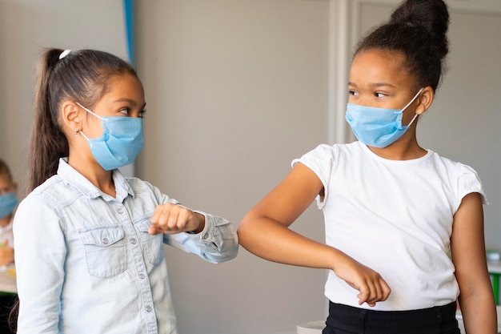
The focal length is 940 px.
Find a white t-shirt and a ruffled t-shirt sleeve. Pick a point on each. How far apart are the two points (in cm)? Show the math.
White t-shirt: pixel (393, 220), depth ≈ 171.8 cm
Ruffled t-shirt sleeve: pixel (319, 167), depth ≈ 174.4 cm
Offset across the image ≈ 16.5 cm
Depth offset = 174.4 - 171.8 = 2.6 cm
Total distance = sqrt(offset across the image^2 + depth offset^2) = sqrt(16.5^2 + 2.6^2) = 16.7 cm
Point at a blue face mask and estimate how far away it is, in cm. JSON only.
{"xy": [377, 123], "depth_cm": 177.0}
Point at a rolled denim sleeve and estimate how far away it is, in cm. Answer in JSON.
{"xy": [205, 240], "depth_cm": 175.8}
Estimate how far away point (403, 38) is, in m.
1.790
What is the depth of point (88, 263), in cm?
166.6
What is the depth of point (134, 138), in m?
1.762
